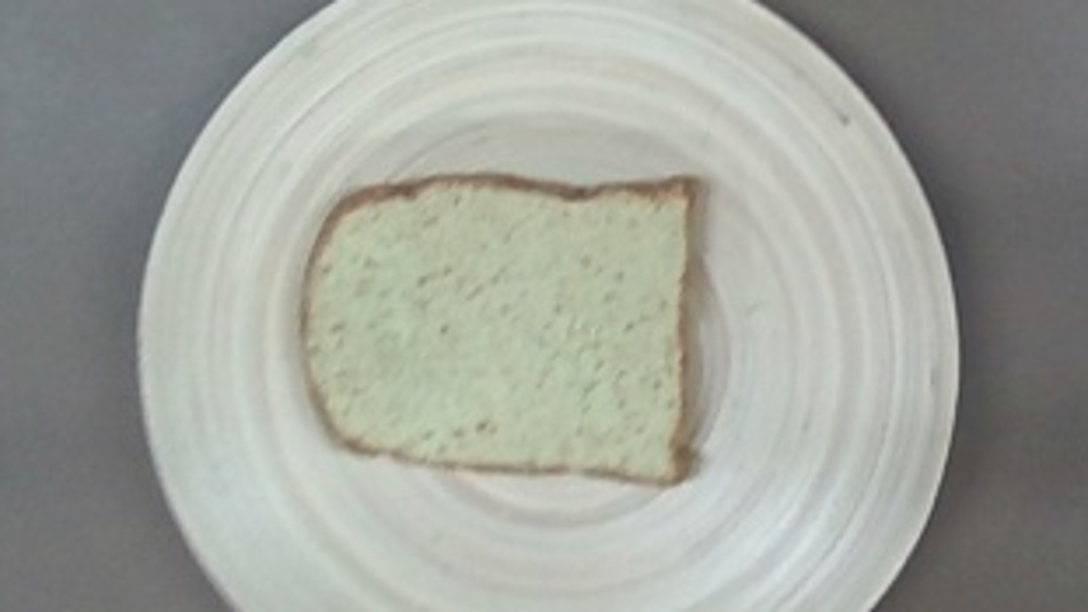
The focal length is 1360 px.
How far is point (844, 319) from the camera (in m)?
0.516
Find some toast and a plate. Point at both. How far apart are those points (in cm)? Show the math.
Toast: pixel (509, 323), depth ≈ 50.5 cm
Plate: pixel (816, 543), depth ≈ 53.0 cm
Offset in the image plane ≈ 14.4 cm
Depth offset = 53.0 - 50.5 = 2.5 cm
Total distance = sqrt(offset in the image plane^2 + depth offset^2) = sqrt(14.4^2 + 2.5^2) = 14.6 cm
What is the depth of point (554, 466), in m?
0.516
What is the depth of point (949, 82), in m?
0.527
